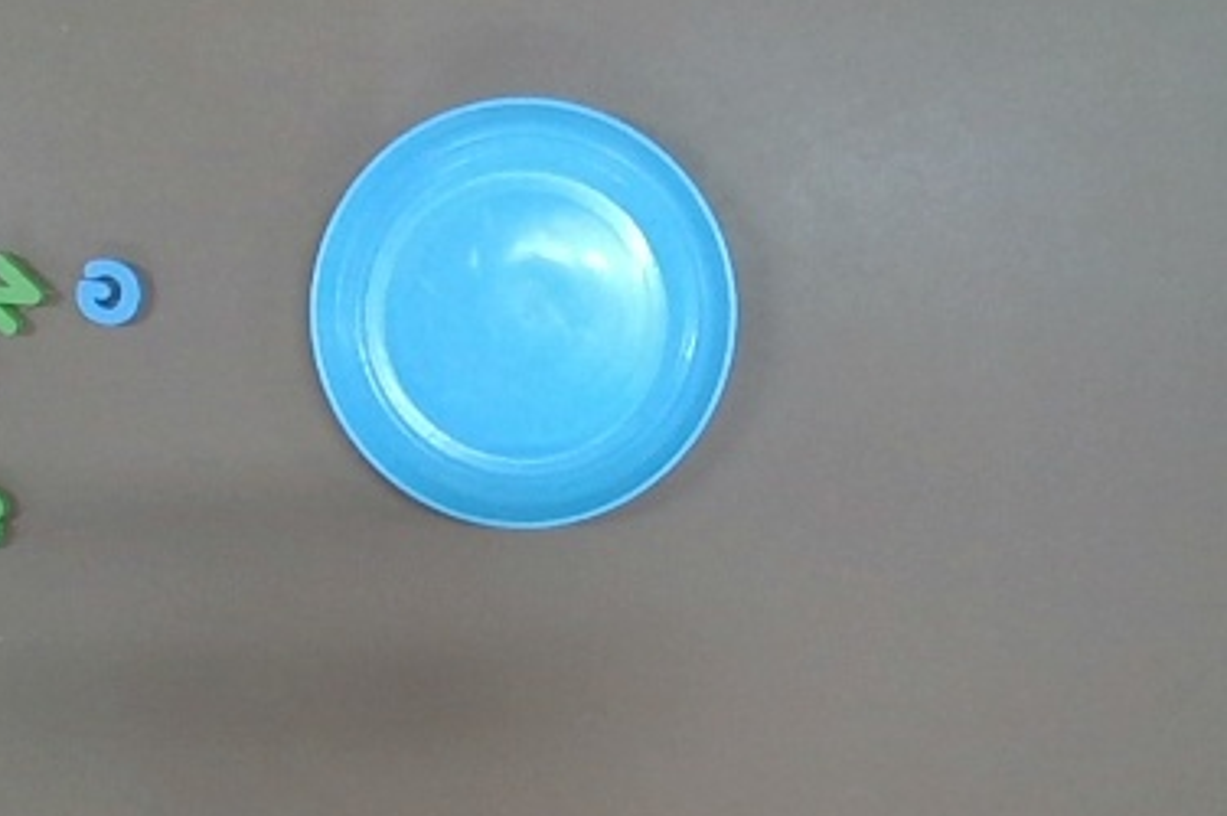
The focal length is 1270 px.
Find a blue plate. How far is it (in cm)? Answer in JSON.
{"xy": [523, 308], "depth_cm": 60.5}
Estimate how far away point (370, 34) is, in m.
0.593
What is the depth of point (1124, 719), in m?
0.623
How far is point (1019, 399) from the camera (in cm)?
60.3
